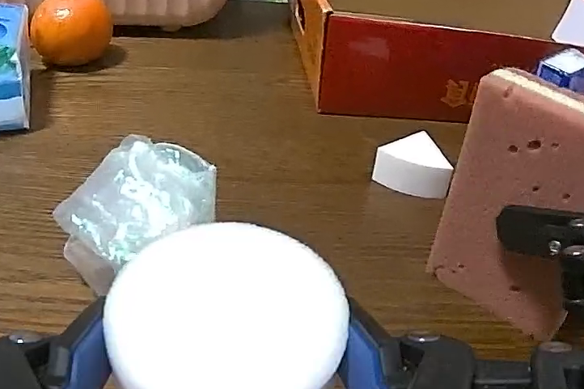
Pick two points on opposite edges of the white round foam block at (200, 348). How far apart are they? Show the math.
Real span: about 4.8 cm
Endpoints: (107, 348), (346, 348)
Apparent span = 346 - 107 = 239 px
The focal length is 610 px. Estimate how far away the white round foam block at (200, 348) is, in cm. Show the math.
Distance from the camera = focal length * real span / apparent span = 610 * 4.8 / 239 = 12.3 cm
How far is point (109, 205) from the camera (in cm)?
22.2
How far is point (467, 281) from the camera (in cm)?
25.5
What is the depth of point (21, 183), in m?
0.317
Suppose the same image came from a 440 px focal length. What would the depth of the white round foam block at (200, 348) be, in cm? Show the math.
Distance from the camera = focal length * real span / apparent span = 440 * 4.8 / 239 = 8.8 cm
